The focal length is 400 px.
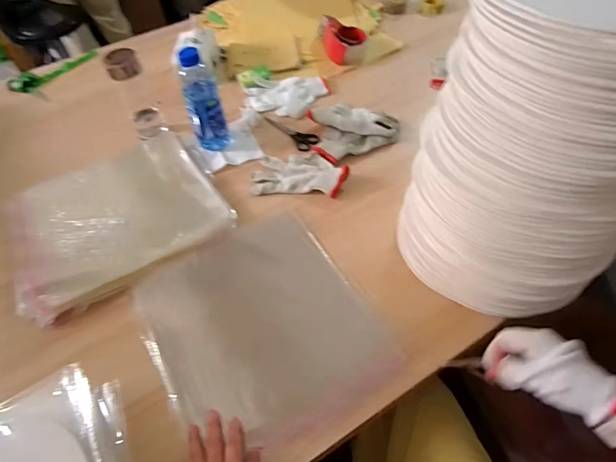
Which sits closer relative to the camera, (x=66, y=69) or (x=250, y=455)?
(x=250, y=455)

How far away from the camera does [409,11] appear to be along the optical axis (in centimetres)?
113.6

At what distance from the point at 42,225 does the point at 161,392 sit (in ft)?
1.230

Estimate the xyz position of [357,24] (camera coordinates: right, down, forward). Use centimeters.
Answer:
(13.7, -57.5, 109.2)

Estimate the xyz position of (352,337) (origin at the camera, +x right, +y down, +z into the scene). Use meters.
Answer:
(0.066, 0.155, 0.582)

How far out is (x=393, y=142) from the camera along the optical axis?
2.616 feet

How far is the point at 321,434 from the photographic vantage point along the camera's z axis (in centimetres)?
51.4

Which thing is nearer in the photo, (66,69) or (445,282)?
(445,282)

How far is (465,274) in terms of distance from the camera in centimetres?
53.4

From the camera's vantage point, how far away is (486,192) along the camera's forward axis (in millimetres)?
440

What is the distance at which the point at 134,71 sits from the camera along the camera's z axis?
29.88 inches

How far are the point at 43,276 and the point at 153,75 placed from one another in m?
0.533

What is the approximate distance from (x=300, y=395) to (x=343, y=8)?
1034mm

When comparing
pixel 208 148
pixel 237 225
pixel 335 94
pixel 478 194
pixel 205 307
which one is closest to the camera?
pixel 478 194

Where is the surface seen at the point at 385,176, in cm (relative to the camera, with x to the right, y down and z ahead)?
(14.3, -10.1, 72.6)

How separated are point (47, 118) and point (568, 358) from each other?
1142 millimetres

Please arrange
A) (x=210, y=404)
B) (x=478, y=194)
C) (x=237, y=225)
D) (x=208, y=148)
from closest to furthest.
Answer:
(x=478, y=194), (x=210, y=404), (x=237, y=225), (x=208, y=148)

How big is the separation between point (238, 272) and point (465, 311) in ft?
1.152

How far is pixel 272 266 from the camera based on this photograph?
0.658m

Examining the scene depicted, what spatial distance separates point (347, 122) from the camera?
0.822 metres

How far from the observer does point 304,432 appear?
20.36 inches

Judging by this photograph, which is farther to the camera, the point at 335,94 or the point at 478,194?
the point at 335,94

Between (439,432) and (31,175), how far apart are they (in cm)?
101.0
